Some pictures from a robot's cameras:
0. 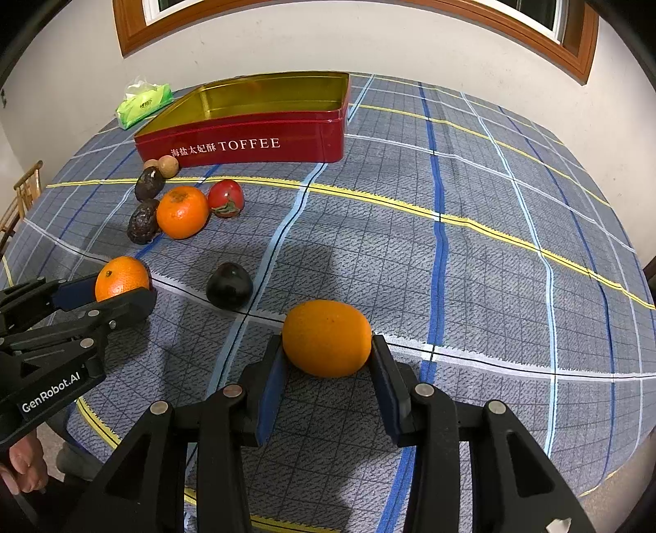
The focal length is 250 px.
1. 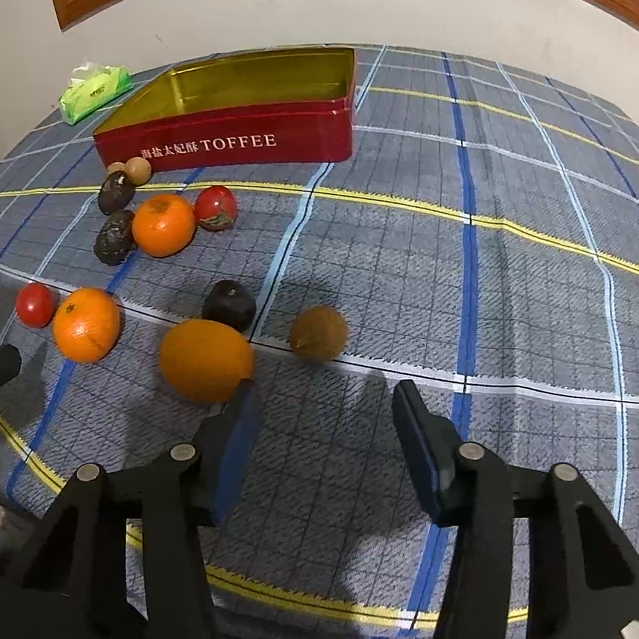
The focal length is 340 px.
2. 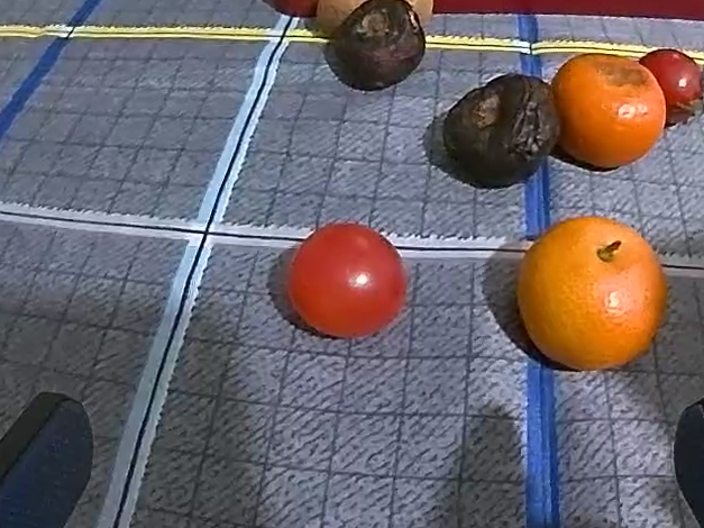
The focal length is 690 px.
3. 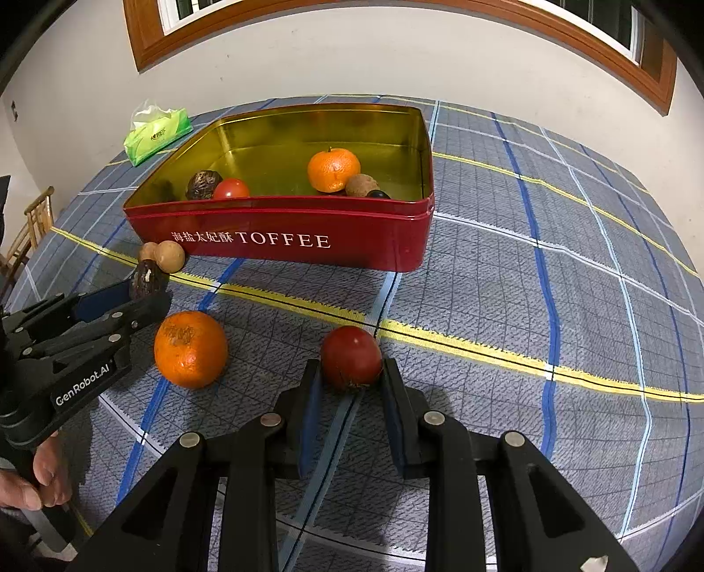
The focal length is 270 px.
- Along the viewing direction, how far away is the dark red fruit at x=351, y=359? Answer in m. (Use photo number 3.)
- about 0.110 m
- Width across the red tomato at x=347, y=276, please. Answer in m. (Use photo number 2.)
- about 0.032 m
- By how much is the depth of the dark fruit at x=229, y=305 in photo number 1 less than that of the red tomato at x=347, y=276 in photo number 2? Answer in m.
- 0.023 m
